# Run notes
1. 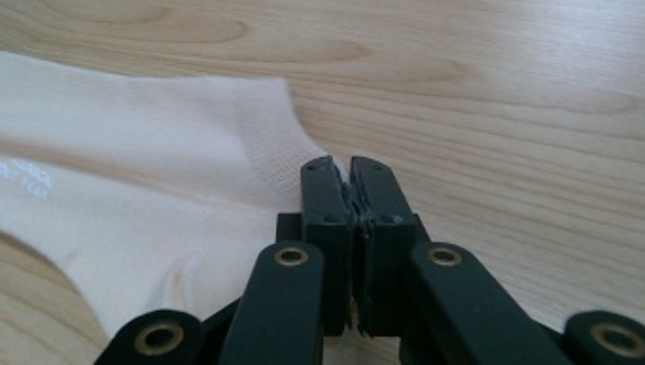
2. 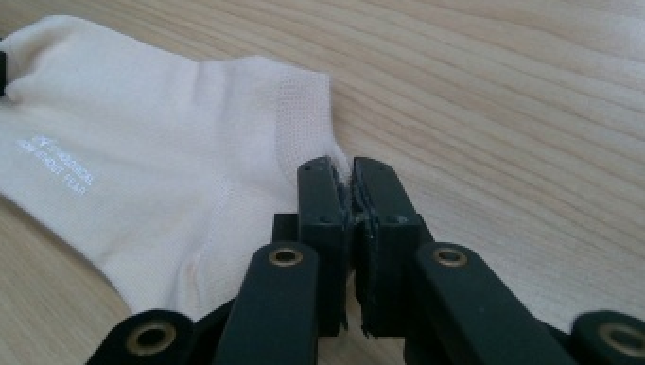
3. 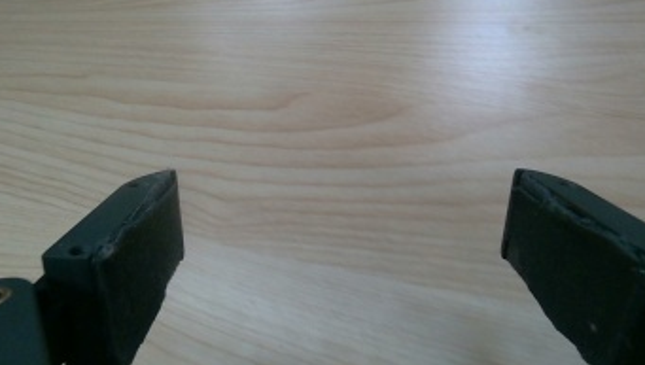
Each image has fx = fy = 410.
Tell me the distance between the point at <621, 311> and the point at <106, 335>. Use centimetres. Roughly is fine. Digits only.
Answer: 8
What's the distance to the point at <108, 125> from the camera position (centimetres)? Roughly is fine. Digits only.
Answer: 20
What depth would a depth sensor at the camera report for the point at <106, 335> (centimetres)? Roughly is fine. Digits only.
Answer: 7
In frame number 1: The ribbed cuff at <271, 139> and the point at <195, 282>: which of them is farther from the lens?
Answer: ribbed cuff at <271, 139>
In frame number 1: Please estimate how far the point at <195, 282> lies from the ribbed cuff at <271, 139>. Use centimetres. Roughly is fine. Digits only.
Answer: 5
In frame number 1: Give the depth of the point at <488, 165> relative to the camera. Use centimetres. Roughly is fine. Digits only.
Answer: 12
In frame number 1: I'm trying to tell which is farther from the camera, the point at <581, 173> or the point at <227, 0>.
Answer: point at <227, 0>
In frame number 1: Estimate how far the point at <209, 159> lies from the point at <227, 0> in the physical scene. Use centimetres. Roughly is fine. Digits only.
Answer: 10
